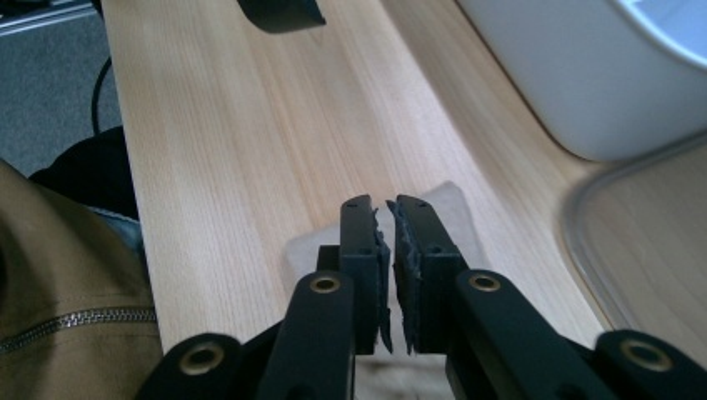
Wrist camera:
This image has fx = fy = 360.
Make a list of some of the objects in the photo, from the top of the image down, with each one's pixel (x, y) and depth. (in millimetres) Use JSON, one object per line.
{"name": "white plastic bin", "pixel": [607, 79], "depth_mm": 150}
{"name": "clear plastic lid", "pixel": [636, 232], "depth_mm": 183}
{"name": "black plastic part", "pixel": [427, 262], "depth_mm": 75}
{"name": "brown bag", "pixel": [77, 320], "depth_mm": 183}
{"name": "black plastic part", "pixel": [519, 352], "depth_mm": 53}
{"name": "black plastic part", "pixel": [312, 355], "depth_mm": 53}
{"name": "black plastic part", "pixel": [634, 364], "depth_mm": 53}
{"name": "gray cloth", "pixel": [379, 375], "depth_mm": 161}

